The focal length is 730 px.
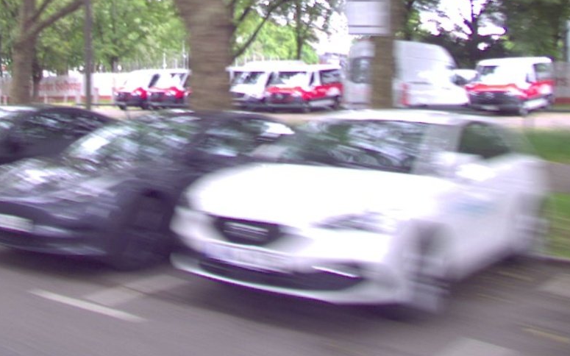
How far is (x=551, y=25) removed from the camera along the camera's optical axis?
37.0m

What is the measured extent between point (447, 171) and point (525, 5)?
31.6m

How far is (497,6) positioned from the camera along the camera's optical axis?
35.6m

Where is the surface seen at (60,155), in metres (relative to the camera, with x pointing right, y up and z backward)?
(-2.30, 0.20, -7.31)

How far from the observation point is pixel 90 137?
7.87 metres

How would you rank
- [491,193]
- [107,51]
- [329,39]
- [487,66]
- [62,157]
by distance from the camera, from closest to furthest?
[491,193], [62,157], [487,66], [329,39], [107,51]

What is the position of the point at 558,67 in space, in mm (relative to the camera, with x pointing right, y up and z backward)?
(12997, 5377, -38282)

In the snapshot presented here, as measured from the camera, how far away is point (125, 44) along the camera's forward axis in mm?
58220

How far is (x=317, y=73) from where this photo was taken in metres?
37.4

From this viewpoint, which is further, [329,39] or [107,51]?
[107,51]

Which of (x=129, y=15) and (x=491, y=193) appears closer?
(x=491, y=193)

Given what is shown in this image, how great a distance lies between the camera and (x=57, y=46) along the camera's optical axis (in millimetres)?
53368

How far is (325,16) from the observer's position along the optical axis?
162 feet

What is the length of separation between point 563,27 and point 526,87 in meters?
8.01

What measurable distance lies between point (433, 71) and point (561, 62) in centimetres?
1995

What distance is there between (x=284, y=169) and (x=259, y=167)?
0.99 feet

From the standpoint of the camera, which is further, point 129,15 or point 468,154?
point 129,15

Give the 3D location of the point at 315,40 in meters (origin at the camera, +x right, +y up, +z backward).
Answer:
(1.91, 8.92, -49.15)

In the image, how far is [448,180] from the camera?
19.1 ft

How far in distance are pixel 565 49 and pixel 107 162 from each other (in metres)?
43.8

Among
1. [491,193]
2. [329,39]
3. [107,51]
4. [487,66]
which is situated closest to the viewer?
[491,193]

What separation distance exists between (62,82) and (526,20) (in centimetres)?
3547

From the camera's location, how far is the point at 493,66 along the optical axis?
32338 mm
